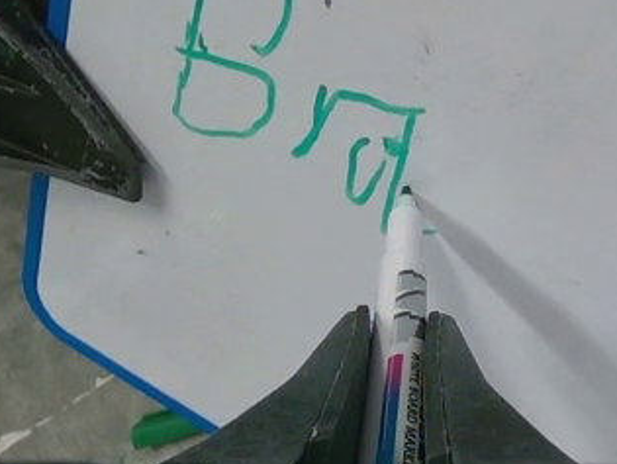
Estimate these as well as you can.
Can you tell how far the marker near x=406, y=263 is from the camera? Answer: About 0.158 m.
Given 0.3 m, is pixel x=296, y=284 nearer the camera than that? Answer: Yes.
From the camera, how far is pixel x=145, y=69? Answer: About 0.210 m.
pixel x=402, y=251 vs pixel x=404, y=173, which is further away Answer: Pixel x=404, y=173.
